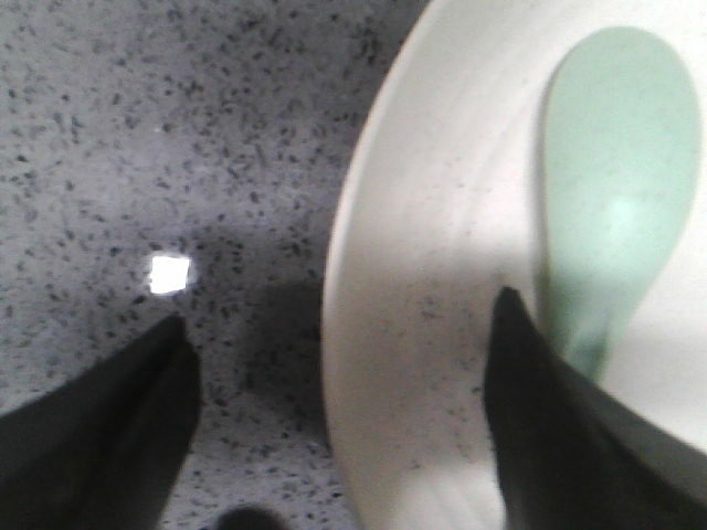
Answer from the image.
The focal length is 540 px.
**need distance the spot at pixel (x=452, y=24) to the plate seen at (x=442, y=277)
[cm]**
I'd say 5.8 centimeters.

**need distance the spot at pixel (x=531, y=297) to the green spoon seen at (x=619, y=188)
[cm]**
I'd say 3.3 centimeters.

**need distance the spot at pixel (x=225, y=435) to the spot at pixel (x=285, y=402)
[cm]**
I'd say 1.7 centimeters.

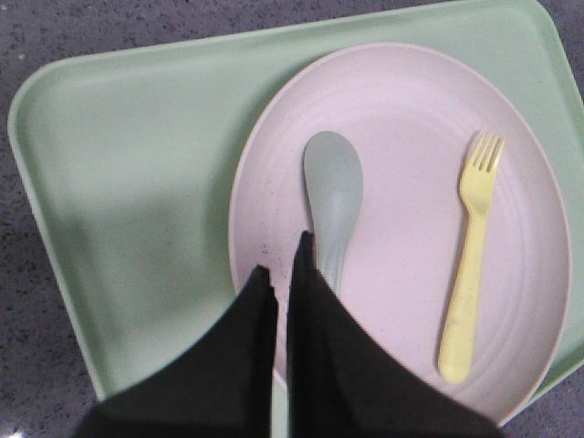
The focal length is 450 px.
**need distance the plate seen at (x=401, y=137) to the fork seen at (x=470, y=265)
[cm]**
I'd say 9.1 centimeters.

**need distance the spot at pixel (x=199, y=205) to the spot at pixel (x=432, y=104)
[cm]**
I'd say 16.5 centimeters.

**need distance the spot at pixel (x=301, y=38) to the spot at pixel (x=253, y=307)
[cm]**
I'd say 20.5 centimeters.

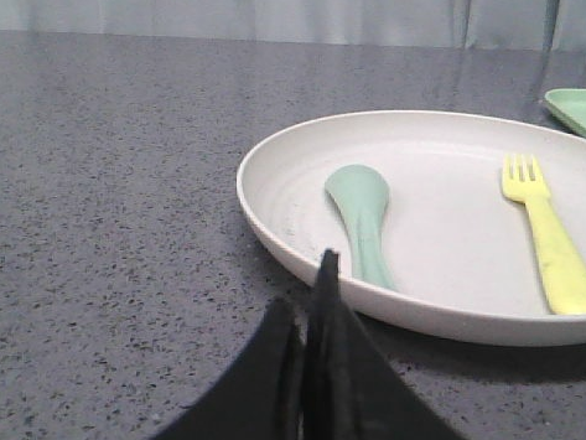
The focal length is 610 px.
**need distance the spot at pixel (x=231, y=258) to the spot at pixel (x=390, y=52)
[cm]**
I'd say 49.4 centimeters.

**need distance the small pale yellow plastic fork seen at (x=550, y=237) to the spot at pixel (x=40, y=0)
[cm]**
I'd say 65.0 centimeters.

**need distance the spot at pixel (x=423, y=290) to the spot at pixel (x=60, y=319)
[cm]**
I'd say 15.2 centimeters.

